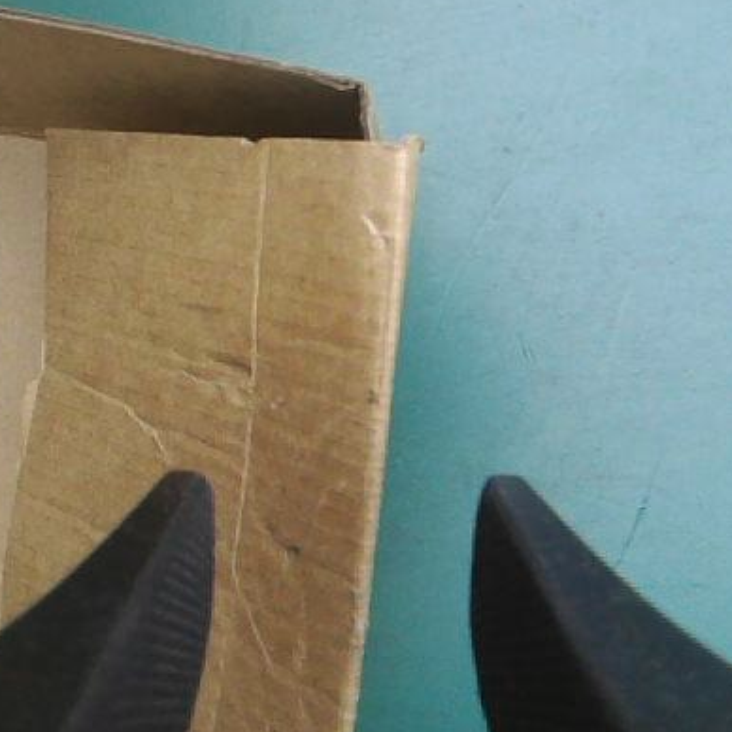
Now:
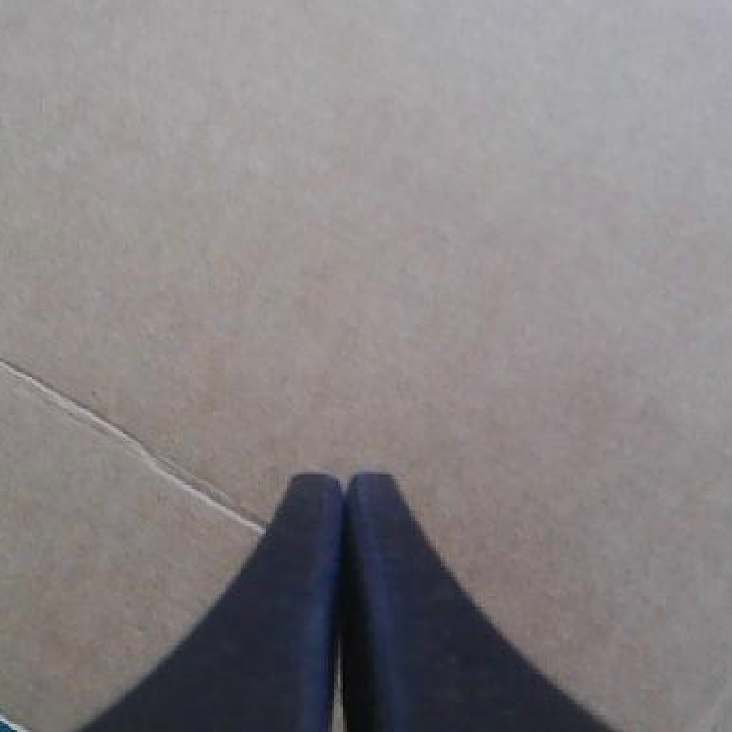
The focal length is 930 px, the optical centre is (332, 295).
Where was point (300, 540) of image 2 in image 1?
on the gripper
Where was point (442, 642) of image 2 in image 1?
on the gripper
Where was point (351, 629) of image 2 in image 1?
on the gripper
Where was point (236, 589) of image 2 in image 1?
on the gripper
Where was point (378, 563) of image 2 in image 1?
on the gripper
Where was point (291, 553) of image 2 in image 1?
on the gripper
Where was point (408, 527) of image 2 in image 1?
on the gripper
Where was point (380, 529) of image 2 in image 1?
on the gripper
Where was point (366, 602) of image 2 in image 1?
on the gripper
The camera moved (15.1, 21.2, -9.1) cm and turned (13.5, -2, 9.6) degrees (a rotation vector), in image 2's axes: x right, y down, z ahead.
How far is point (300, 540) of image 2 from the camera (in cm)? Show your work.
In image 1: it moves with the camera, so can't triangulate
Depth by eye: about 9.8 cm
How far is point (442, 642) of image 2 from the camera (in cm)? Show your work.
In image 1: it moves with the camera, so can't triangulate
Depth by eye: about 8.0 cm
